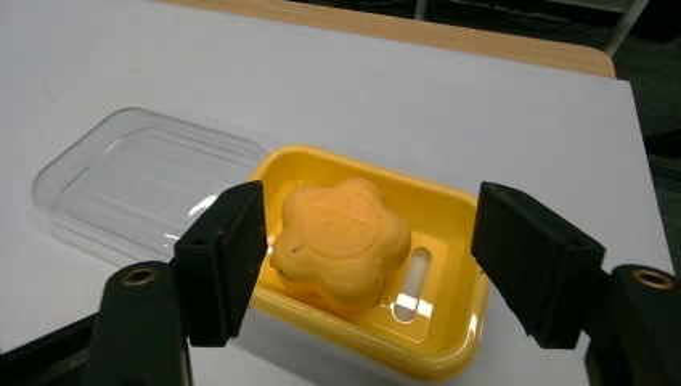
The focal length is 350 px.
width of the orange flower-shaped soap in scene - 6 centimeters
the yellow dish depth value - 19 centimeters
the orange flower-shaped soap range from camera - 15 centimeters
